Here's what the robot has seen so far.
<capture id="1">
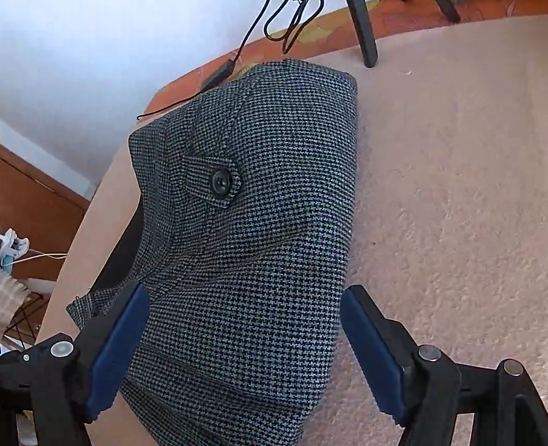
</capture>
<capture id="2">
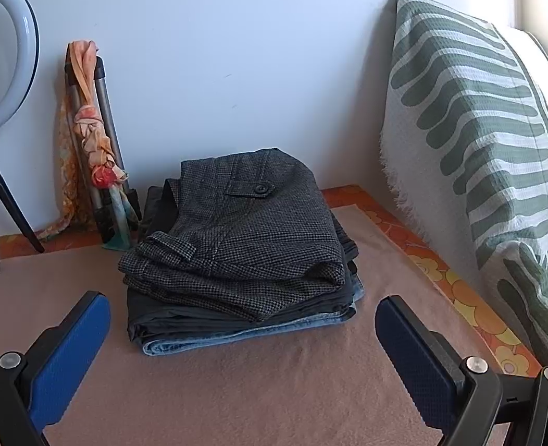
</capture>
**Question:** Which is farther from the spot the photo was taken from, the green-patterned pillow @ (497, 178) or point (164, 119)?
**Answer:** I think point (164, 119).

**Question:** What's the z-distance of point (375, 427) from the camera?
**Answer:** About 24.6 centimeters from the camera.

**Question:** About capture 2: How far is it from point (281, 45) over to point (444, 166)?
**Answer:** Somewhere around 34.8 centimeters.

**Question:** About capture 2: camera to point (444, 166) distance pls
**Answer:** It's roughly 49.7 centimeters from the lens.

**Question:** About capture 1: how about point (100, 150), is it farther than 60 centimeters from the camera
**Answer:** yep

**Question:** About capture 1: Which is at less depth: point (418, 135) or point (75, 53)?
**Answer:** Point (418, 135), I think.

